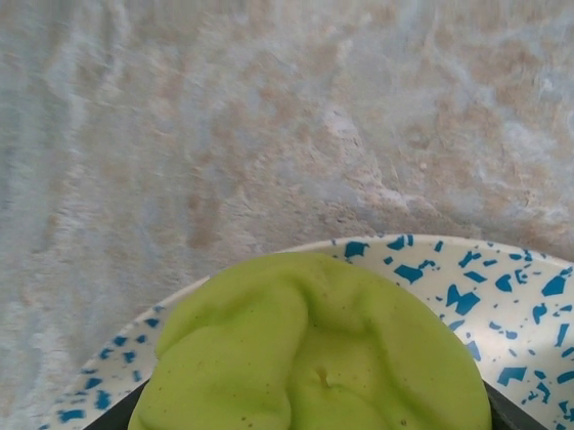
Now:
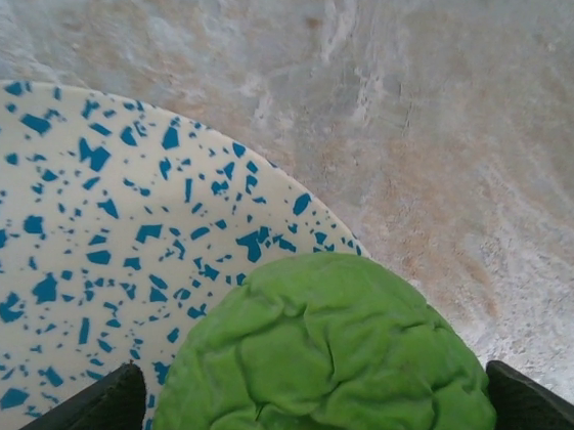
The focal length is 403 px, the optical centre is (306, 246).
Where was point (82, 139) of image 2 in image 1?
[452, 286]
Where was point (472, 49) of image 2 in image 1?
out of view
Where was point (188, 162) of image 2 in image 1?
[569, 308]
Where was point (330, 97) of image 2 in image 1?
out of view
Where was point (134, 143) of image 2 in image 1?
[509, 289]
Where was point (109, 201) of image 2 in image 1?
[472, 343]
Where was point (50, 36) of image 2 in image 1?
[397, 157]
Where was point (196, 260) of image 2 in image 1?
[562, 404]
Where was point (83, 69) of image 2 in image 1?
[431, 191]
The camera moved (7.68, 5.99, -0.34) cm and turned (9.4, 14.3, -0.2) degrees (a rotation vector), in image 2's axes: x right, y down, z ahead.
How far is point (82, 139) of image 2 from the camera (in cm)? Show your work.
Match in image 1: (452, 286)
Lens distortion: small
Corrected for the turn = (452, 286) rotated by (-9.4, -14.3, 0.2) degrees = (348, 351)
Shift in x = 348 - 82 = 266 px
Pixels from centre = 348 - 306 = 42 px
Depth = (focal length * move right - pixels from centre * move ahead) / shift = (403 * 7.68 - 42 * (-0.34)) / 266 = (3095.04 - (-14.28)) / 266 = 3109.32 / 266 = 11.7 cm
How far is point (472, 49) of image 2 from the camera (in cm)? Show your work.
Match in image 1: out of view, so can't triangulate
Depth: about 14.6 cm
